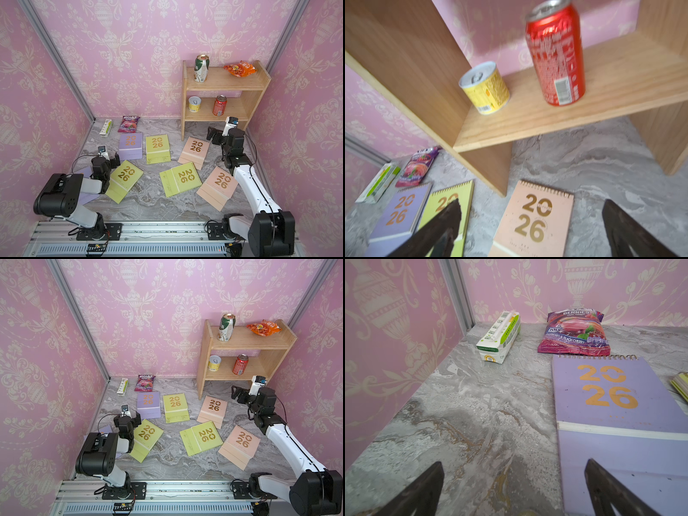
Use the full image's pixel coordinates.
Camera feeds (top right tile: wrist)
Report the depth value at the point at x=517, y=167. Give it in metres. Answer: It's roughly 0.440 metres from the lens.
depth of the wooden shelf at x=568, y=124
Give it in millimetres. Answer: 198 millimetres.
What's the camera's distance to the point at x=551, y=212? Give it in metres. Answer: Close to 0.318 metres.
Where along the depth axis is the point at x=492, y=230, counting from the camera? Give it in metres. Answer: 0.363 metres, roughly.
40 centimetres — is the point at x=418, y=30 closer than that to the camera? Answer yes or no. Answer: yes
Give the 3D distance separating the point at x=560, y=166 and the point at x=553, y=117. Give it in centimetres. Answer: It's about 22.1 centimetres.
